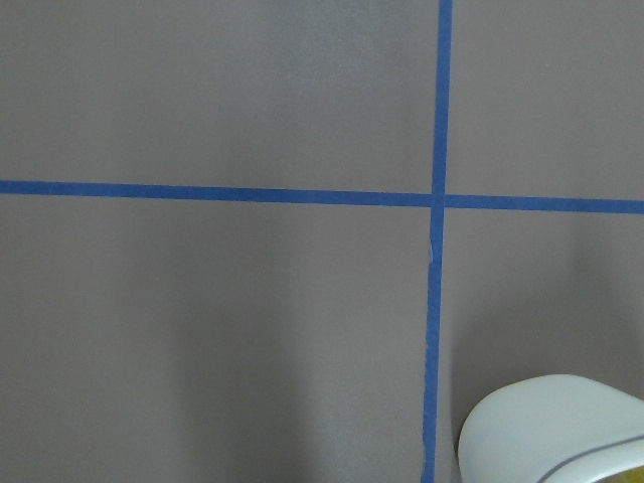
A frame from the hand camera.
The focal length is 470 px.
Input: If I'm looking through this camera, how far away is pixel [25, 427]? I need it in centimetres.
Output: Approximately 35.3 centimetres.
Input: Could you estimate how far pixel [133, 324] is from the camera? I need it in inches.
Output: Approximately 13.8 inches.
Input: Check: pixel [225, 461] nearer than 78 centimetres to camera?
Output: Yes.
